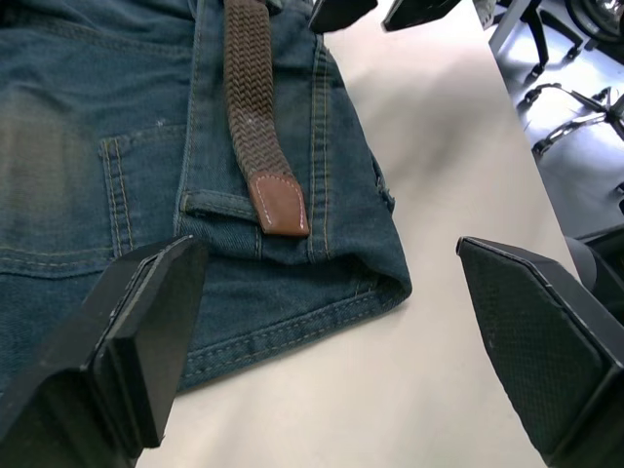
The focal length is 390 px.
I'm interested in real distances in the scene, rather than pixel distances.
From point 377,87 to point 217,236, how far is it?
16.7 cm

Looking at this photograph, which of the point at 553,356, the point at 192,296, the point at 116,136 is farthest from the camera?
the point at 116,136

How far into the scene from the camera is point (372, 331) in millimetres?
159

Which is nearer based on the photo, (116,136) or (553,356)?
(553,356)

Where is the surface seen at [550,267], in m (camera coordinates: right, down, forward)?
(0.047, 0.007, 0.074)

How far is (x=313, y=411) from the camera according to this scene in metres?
0.14

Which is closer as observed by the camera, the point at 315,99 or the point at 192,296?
the point at 192,296

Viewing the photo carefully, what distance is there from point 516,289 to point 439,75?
0.788 feet

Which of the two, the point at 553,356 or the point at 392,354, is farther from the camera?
the point at 392,354

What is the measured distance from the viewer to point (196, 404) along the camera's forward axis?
0.13 meters

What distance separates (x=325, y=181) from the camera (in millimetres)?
175

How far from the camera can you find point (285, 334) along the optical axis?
0.439 feet

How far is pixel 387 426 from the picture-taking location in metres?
0.14

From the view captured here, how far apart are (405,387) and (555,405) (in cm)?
8.8

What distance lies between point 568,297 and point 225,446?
0.11m

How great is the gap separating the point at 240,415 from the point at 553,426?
98mm

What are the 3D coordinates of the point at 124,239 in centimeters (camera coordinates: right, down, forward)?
(-7.3, 0.2, 14.7)

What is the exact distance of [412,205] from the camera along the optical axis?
0.665 ft

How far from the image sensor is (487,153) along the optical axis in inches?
9.27

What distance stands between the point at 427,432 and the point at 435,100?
0.674 ft

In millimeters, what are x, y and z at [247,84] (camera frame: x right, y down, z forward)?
(-31, -71, 182)

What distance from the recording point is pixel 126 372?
0.191ft

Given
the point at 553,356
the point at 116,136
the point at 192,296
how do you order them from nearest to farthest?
1. the point at 553,356
2. the point at 192,296
3. the point at 116,136
